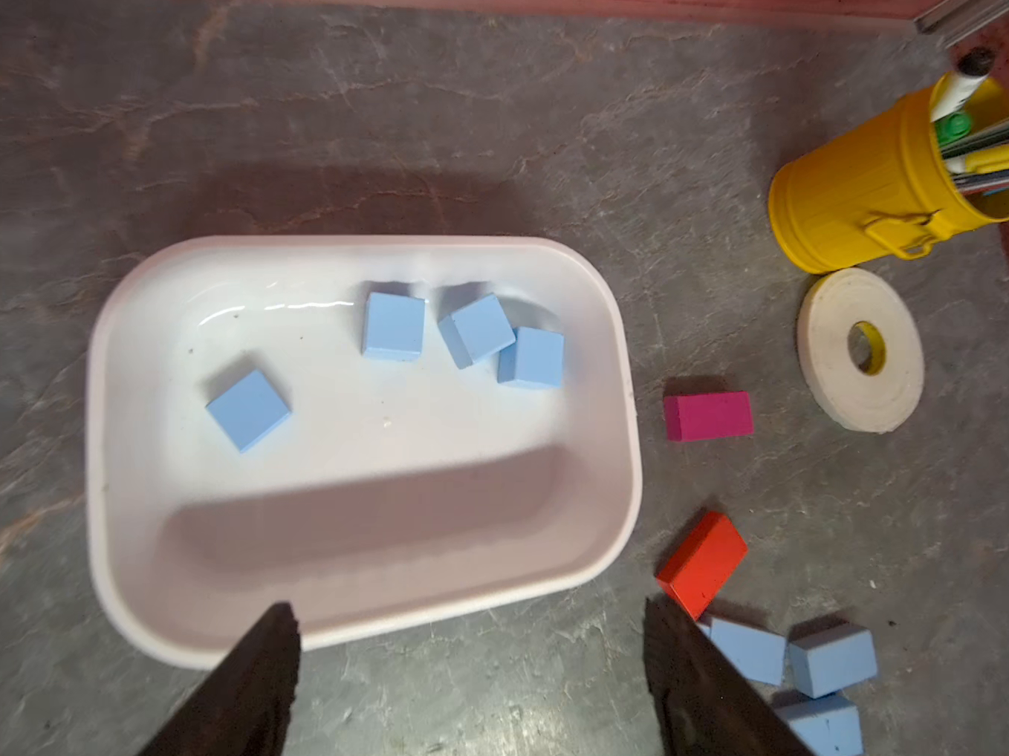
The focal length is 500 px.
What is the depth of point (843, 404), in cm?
38.4
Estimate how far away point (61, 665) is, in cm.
23.1
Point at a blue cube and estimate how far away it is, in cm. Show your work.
Location: (247, 410)
Opposite edges: (231, 387), (267, 433)
Apparent size = √((267 - 231)² + (433 - 387)²) = 58 px
True size ≈ 2.8 cm
Distance = focal length × true size / apparent size = 500 × 2.8 / 58 = 24.1 cm
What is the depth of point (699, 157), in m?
0.391
